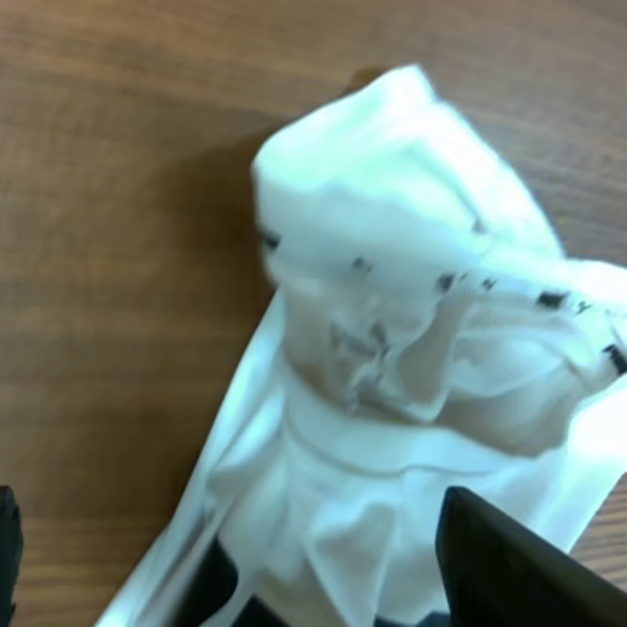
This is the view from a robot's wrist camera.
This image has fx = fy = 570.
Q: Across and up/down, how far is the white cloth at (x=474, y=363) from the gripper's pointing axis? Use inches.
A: It's 3.1 inches to the right and 0.8 inches down in the gripper's frame.
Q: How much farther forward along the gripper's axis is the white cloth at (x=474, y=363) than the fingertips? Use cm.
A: Approx. 8.5 centimetres.
